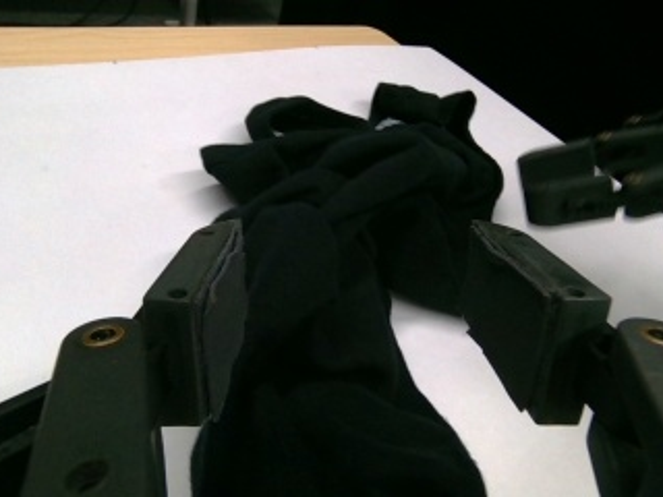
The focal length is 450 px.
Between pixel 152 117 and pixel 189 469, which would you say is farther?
pixel 152 117

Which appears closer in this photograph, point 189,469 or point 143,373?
point 143,373

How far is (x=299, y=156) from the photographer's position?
0.268 m

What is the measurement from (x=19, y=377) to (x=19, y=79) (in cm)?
22.2

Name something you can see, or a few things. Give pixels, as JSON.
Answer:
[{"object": "garment", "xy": [322, 311]}]

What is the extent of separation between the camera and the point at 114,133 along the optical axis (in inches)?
11.34

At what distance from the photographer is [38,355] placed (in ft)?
0.597

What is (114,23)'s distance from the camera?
5.346ft

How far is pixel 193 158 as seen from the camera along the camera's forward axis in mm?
294

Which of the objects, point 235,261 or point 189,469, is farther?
point 189,469

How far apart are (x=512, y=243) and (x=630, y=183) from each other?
0.496 feet

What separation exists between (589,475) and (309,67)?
1.266ft

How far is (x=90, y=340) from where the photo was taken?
0.224ft

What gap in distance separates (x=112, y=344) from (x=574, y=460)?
24.1cm

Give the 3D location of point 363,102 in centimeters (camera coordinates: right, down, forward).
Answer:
(2.9, -13.5, 41.6)

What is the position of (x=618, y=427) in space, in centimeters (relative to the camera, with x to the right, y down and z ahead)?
(4.3, 2.7, 6.7)

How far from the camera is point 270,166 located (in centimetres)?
26.1

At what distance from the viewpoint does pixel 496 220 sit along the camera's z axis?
0.350 m
